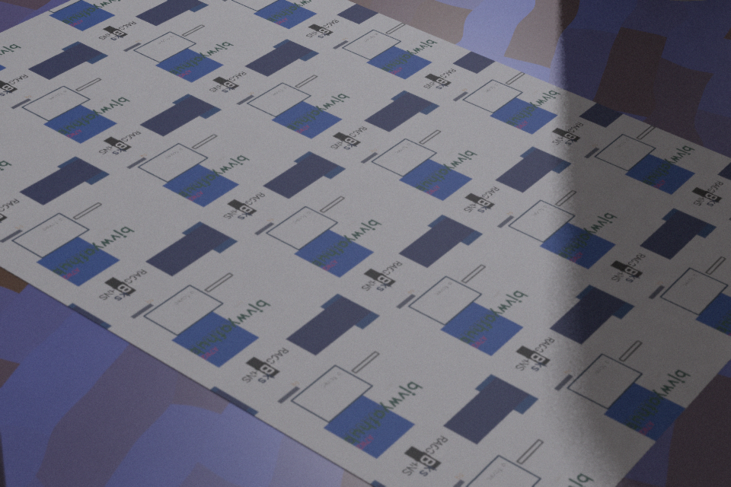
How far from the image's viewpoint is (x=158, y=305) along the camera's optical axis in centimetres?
45.4

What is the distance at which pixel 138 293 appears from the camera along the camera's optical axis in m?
0.458

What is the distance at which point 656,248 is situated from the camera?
0.494m

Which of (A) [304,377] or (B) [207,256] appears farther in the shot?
(B) [207,256]

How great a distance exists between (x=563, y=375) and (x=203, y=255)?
0.117 meters

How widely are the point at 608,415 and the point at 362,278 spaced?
89 mm

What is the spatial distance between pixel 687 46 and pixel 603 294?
171mm

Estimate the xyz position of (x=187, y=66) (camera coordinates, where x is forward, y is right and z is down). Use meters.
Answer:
(0.567, -0.065, -0.065)

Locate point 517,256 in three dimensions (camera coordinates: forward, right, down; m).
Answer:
(0.485, 0.048, 0.004)

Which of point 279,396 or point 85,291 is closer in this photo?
point 279,396

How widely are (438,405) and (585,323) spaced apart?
0.060m

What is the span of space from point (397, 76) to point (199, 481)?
8.65 inches

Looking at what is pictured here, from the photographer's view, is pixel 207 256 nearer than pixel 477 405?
No

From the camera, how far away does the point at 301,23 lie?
0.600 meters

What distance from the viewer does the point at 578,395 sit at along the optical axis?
0.434 m

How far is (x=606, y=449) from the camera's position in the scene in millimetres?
417

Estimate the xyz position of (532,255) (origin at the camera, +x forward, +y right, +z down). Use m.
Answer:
(0.486, 0.053, 0.004)

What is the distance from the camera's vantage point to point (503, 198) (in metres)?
0.511

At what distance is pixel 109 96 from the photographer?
547mm

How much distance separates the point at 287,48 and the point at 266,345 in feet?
0.572

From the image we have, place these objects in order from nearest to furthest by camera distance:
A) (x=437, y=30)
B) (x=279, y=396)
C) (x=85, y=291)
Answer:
1. (x=279, y=396)
2. (x=85, y=291)
3. (x=437, y=30)

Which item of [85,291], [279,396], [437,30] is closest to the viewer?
[279,396]

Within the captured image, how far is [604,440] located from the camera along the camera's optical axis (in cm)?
42.0
